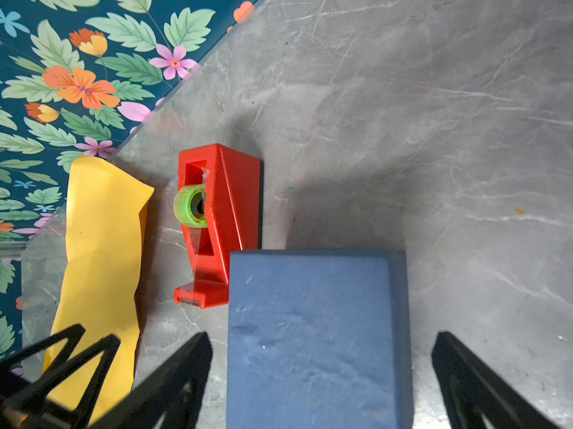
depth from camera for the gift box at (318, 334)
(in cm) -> 15.5 centimetres
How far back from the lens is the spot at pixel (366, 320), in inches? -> 5.5 inches
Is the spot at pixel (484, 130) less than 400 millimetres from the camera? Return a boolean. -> true
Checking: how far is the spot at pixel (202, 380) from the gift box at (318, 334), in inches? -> 3.3 inches
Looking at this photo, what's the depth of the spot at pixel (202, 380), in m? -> 0.092 metres
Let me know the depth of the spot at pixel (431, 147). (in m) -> 0.186 metres
